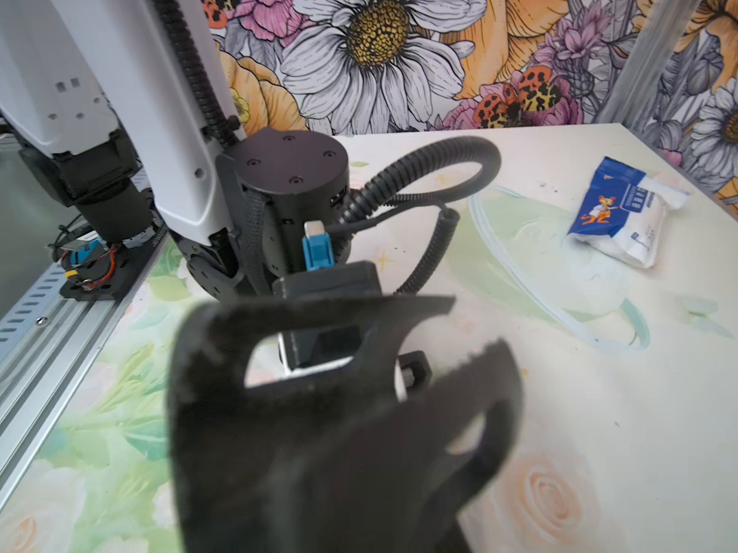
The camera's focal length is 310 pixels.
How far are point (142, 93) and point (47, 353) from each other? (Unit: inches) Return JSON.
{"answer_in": 11.4}
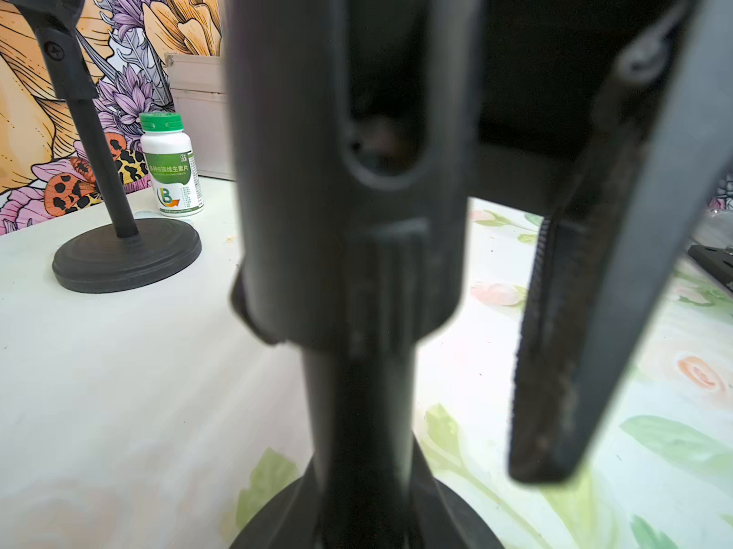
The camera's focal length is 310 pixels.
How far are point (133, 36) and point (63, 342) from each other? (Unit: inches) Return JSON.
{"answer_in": 18.2}
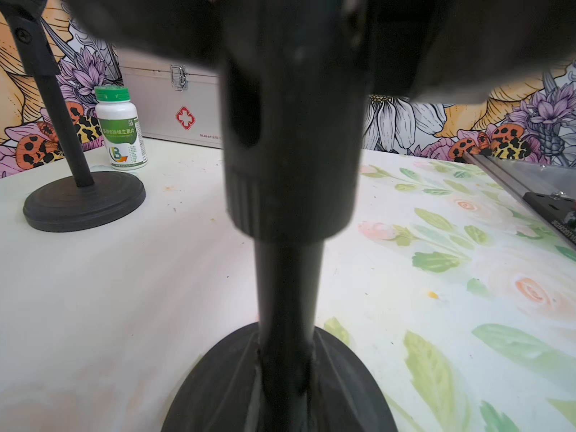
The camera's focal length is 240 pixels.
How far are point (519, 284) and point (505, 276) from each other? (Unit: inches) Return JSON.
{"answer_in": 0.4}
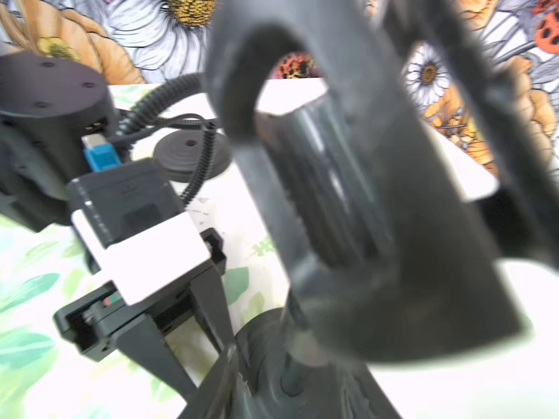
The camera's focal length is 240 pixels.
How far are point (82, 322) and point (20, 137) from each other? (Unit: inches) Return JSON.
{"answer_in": 3.9}
